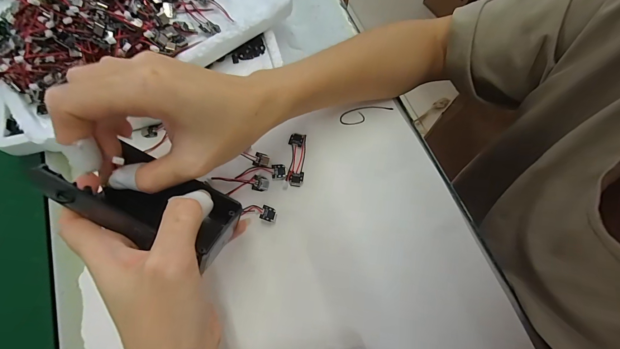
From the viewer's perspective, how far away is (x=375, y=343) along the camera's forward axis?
20.8cm

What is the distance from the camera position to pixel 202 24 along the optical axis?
0.266 m

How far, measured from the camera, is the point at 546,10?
0.202 m

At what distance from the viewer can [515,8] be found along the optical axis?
219 millimetres

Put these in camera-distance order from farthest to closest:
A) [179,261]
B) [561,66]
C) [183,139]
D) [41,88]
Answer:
[41,88] > [561,66] > [183,139] > [179,261]

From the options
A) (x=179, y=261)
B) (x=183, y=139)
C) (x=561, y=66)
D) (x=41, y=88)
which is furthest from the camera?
(x=41, y=88)

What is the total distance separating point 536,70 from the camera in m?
0.225

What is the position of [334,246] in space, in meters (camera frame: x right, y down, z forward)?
(0.020, 0.058, 0.229)

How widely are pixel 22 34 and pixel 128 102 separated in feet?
0.608

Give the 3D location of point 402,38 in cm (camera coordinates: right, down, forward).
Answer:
(8.2, -12.0, 25.2)

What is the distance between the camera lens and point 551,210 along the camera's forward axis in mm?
217

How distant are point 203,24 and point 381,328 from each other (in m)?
0.302

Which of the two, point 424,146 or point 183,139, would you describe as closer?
point 183,139

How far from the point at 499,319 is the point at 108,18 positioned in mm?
382

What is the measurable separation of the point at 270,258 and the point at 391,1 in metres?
1.567

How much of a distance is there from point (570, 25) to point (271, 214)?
253 millimetres

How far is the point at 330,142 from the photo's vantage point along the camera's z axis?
0.264 meters

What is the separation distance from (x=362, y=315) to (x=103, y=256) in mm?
171

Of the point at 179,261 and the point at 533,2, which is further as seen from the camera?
the point at 533,2

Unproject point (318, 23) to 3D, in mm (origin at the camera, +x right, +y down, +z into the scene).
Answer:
(9, -171, 324)

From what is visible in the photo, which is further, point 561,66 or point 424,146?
point 424,146

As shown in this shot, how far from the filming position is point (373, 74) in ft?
0.792

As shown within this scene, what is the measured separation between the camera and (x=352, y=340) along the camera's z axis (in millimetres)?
208
